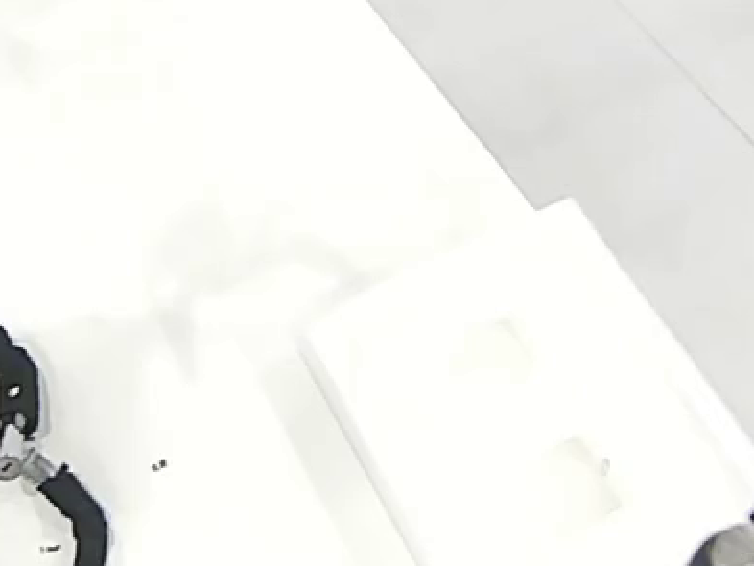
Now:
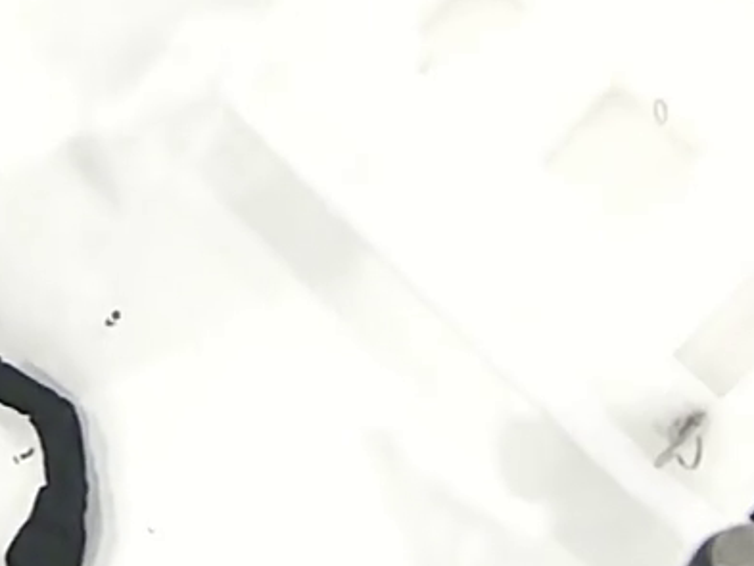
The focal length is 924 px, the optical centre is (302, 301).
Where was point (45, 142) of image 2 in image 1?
[146, 307]
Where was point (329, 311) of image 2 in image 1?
[328, 518]
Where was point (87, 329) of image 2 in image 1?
[135, 465]
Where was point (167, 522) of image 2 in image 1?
out of view
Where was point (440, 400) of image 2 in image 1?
out of view
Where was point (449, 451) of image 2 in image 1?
out of view
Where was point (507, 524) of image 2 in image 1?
out of view
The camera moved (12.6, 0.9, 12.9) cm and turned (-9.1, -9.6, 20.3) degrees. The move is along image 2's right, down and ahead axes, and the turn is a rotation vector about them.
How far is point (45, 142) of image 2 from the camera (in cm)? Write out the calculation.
In image 1: (146, 307)
Lens distortion: small
Corrected for the turn = (146, 307) rotated by (9.1, 9.6, -20.3) degrees = (285, 189)
Shift in x = 285 - 45 = 240 px
Pixels from centre = 285 - 302 = -17 px
Depth = (focal length * move right - pixels from centre * move ahead) / shift = (924 * 12.6 - (-17) * 12.9) / 240 = (11642.4 - (-219.3)) / 240 = 11861.7 / 240 = 49.4 cm
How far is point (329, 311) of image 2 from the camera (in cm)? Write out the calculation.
In image 1: (328, 518)
Lens distortion: small
Corrected for the turn = (328, 518) rotated by (9.1, 9.6, -20.3) degrees = (529, 324)
Shift in x = 529 - 329 = 200 px
Pixels from centre = 529 - 302 = 227 px
Depth = (focal length * move right - pixels from centre * move ahead) / shift = (924 * 12.6 - 227 * 12.9) / 200 = (11642.4 - 2928.3) / 200 = 8714.1 / 200 = 43.6 cm
